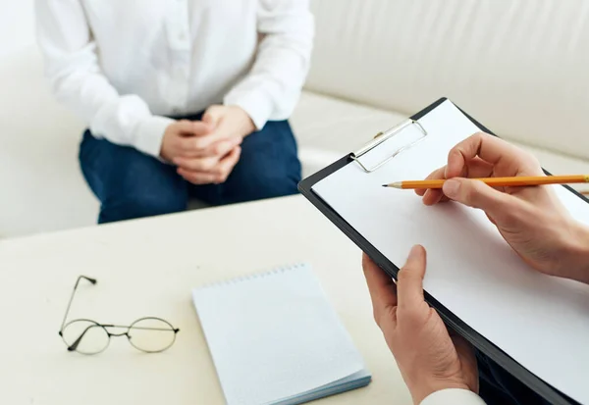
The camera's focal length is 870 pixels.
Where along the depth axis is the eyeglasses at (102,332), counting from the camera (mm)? 1049 millimeters
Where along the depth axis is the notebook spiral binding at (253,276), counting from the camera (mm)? 1113 millimeters
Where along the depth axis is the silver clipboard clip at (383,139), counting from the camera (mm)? 1002 millimeters
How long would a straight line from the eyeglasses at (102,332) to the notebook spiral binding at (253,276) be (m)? 0.201 meters
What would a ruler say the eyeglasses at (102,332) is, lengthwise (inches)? 5.4 inches
